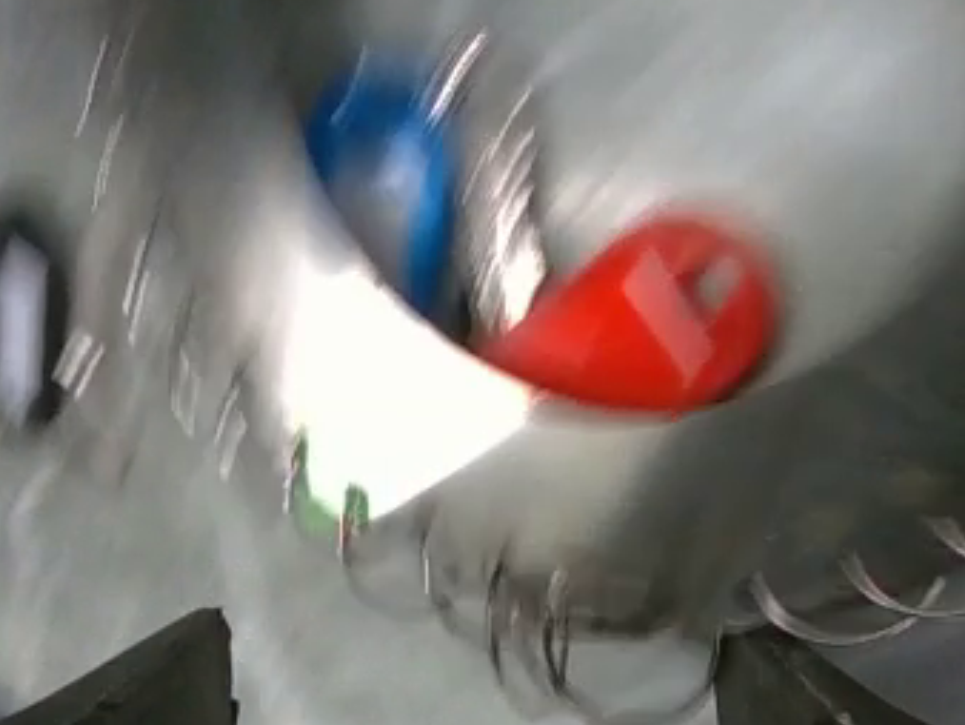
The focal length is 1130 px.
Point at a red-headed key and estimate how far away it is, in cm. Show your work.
Location: (663, 323)
Endpoints: (570, 398), (759, 247)
Size in the image = sqrt((759 - 570)**2 + (398 - 247)**2) = 242 px
Actual size ~ 3.0 cm
Distance = focal length * actual size / size in the image = 1130 * 3.0 / 242 = 14.0 cm
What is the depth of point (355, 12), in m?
0.144
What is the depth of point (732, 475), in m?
0.138
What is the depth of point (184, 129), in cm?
16.9
